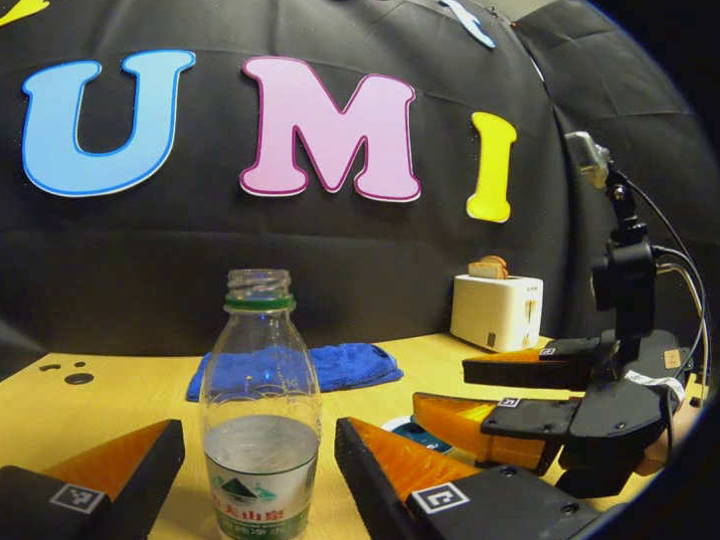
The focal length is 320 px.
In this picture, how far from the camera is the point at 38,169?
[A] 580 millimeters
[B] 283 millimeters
[B]
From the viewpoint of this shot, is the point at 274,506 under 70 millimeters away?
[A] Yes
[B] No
[B]
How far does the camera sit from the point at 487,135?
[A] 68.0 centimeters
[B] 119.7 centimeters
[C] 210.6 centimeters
[A]
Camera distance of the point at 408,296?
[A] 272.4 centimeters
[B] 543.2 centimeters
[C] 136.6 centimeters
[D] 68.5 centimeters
[D]
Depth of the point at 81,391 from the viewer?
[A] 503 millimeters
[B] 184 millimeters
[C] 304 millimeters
[C]
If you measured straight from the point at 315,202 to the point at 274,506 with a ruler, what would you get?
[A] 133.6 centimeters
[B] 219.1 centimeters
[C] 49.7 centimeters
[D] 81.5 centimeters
[C]
